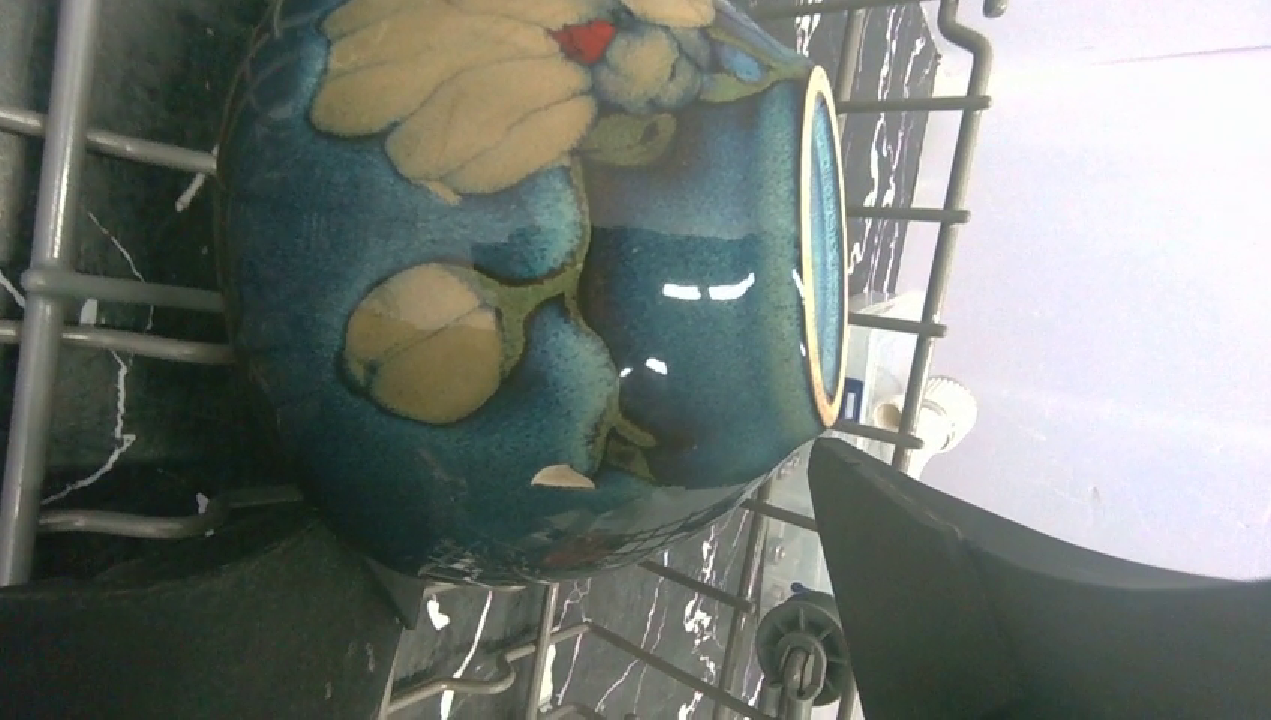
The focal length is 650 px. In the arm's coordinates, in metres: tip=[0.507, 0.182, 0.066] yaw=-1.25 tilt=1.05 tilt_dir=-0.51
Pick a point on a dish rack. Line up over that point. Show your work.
Dish rack: pixel (54, 285)
Where the gripper would land: (485, 410)
Gap right in the image ≈ -0.084 m
Gap up in the image ≈ 0.042 m
Image right, in the arm's axes = (cos(yaw), sin(yaw)) = (cos(-1.25), sin(-1.25)) = (0.315, -0.949)
Image up, in the arm's axes = (-sin(yaw), cos(yaw)) = (0.949, 0.315)
Move = gap right × image right + gap up × image up = -0.084 × (0.315, -0.949) + 0.042 × (0.949, 0.315) = (0.013, 0.093) m
New position = tip + move = (0.507, 0.182) + (0.013, 0.093) = (0.520, 0.275) m
Length of the move = √(0.013² + 0.093²) = 0.094 m
Lined up already (within 0.02 m)? 0.094 ≥ 0.02, so no
